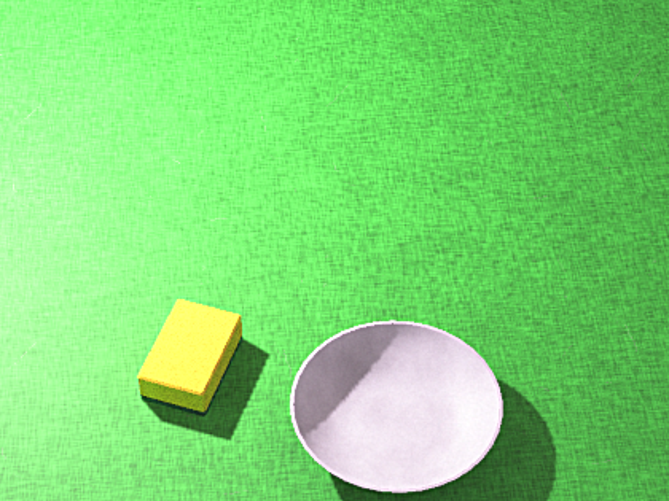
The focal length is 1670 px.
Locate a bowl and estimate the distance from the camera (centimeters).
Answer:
(395, 406), 149.6 centimeters

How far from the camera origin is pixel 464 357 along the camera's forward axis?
150.3cm

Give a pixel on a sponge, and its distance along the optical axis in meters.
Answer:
(190, 357), 1.495 meters

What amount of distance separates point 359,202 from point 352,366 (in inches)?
8.59

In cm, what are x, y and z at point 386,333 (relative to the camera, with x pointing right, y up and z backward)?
(4.7, -7.5, -152.1)

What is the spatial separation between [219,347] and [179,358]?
0.121ft

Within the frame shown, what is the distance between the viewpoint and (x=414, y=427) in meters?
1.48

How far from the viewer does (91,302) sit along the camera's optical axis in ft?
5.18

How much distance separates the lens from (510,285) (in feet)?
5.24

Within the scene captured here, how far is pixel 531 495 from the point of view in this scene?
1.44 m

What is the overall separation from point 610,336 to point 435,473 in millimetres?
236

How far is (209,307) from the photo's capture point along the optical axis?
5.029 feet

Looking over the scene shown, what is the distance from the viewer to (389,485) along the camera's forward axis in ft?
4.67

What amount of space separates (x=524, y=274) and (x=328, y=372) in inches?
9.16

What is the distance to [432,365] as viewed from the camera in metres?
1.51

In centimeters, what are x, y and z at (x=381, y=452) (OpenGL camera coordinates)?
(4.1, -17.7, -146.3)
